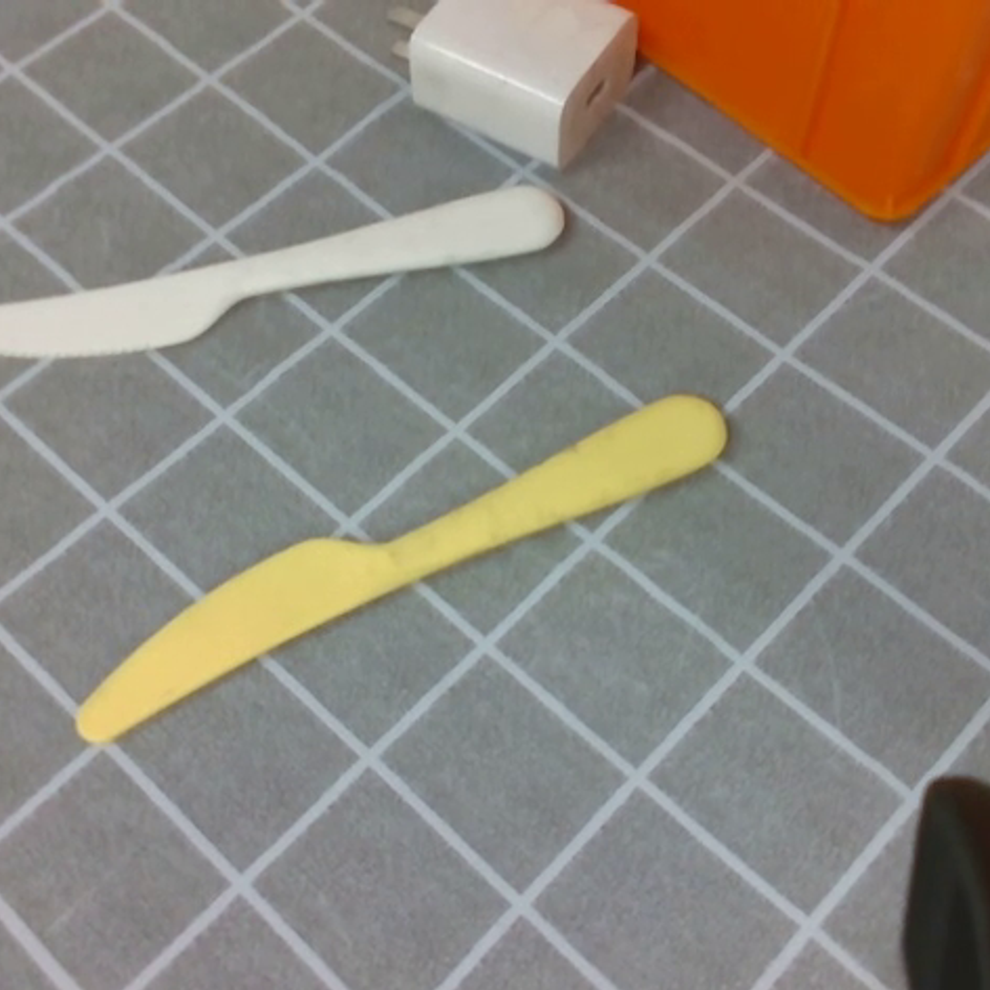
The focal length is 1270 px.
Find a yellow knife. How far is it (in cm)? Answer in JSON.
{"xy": [313, 582], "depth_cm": 31.8}
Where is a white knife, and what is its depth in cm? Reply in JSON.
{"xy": [156, 313], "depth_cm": 36.0}
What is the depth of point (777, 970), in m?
0.28
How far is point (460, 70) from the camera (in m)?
0.37
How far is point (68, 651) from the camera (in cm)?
31.5
